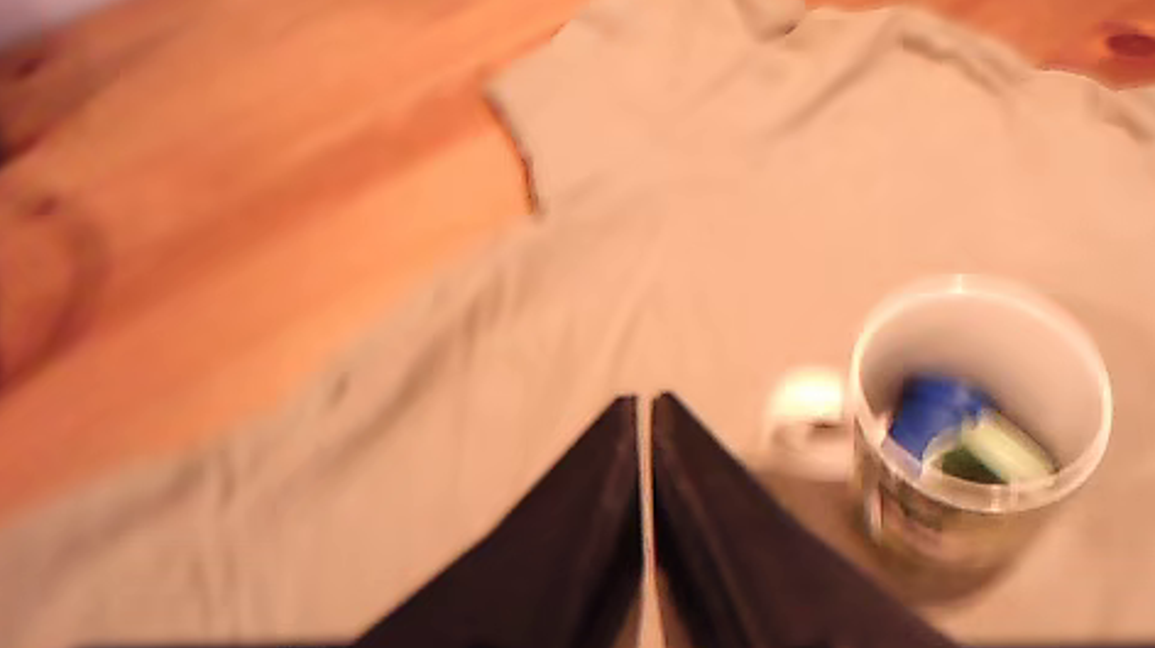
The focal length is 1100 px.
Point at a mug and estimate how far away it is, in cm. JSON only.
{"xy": [989, 328], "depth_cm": 39.0}
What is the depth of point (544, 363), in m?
0.464
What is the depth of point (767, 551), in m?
0.089
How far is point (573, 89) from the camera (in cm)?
56.5
